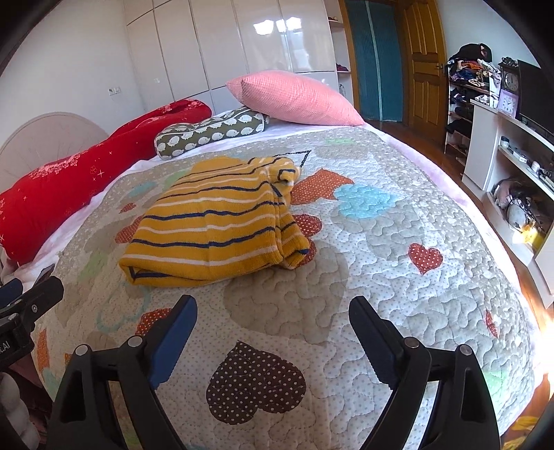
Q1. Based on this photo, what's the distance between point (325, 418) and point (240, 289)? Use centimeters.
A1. That's roughly 14.7 cm.

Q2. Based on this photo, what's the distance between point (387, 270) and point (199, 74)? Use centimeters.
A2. That's roughly 236.6 cm.

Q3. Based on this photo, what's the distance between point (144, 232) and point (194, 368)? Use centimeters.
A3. That's roughly 15.8 cm.

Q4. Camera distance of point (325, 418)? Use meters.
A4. 0.108 m, roughly.

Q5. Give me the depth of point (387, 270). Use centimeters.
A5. About 19.4 cm.

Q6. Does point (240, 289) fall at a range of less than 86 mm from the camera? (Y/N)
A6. N.

